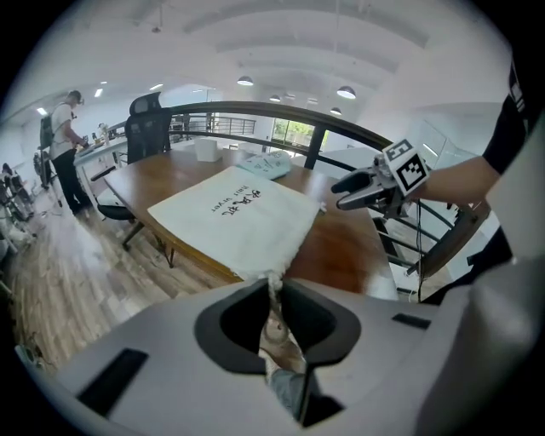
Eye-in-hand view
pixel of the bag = column 242, row 216
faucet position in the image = can't see any faucet
